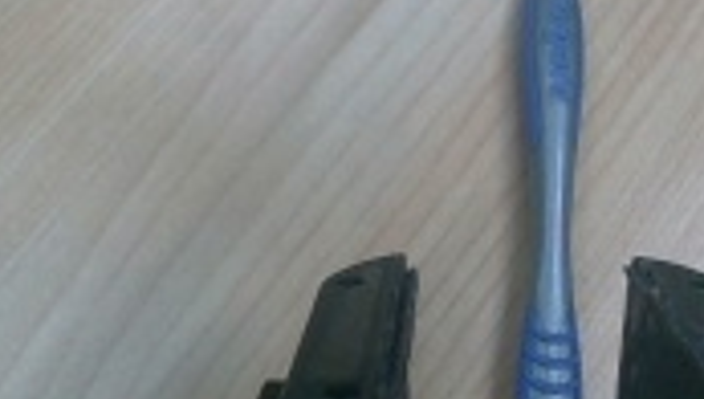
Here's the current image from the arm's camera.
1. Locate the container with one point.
I don't see any container in this image.
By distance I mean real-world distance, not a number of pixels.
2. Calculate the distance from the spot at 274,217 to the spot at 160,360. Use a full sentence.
From the spot at 274,217 to the spot at 160,360 it is 3.6 cm.
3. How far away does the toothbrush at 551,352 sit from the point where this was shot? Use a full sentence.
Looking through the camera, the toothbrush at 551,352 is about 16.5 cm away.
